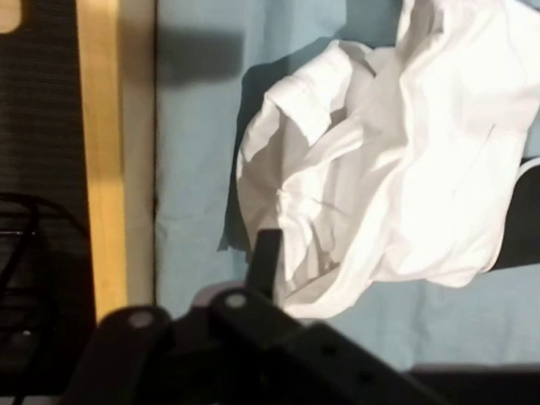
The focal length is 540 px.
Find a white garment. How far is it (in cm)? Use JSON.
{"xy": [382, 145], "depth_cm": 37.8}
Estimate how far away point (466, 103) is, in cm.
38.7
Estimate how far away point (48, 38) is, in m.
1.161
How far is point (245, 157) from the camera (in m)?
0.435
